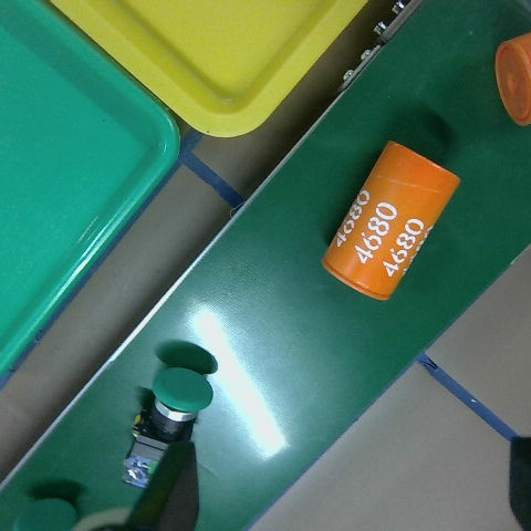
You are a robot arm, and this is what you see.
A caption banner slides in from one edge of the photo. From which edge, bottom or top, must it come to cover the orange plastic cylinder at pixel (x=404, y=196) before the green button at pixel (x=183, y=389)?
Top
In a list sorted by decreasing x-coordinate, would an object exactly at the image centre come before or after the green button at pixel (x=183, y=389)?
Before
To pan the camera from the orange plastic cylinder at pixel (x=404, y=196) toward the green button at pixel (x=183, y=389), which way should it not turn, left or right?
Right
